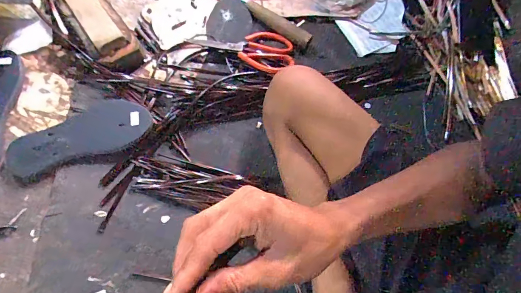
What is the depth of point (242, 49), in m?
0.64
